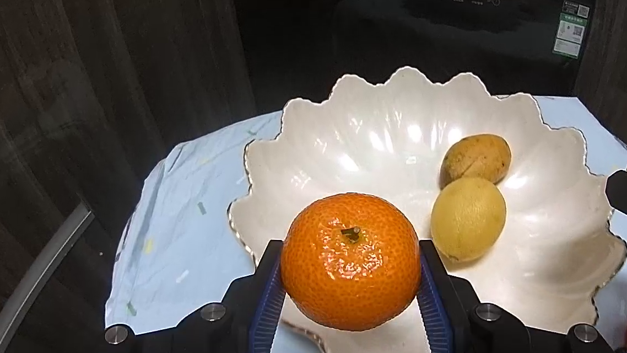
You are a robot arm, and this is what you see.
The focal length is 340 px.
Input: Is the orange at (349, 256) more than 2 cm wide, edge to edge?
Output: Yes.
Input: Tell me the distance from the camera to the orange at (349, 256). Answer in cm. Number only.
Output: 9.1
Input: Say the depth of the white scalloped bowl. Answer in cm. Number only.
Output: 32.0
